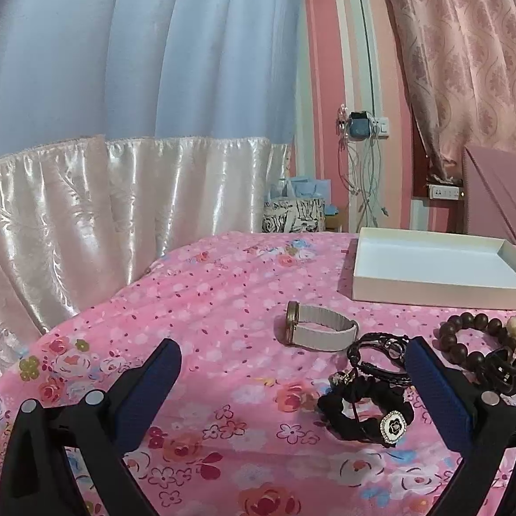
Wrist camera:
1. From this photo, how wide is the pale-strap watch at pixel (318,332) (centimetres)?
7.1
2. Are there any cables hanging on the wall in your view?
Yes, by the striped wall.
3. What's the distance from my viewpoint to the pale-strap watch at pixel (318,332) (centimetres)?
24.6
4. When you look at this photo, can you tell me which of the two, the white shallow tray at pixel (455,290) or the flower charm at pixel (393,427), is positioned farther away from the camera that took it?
white shallow tray
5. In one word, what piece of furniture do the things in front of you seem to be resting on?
Bed
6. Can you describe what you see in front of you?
I see a pink floral cloth with a pale-strapped watch, some dark bracelets or hair ties, a string of brown beads and a shallow white tray on it. Behind it are blue and shiny white curtains on the left, and a striped wall with cables and a patterned curtain on the right. My two dark gripper fingers reach in from the bottom corners.
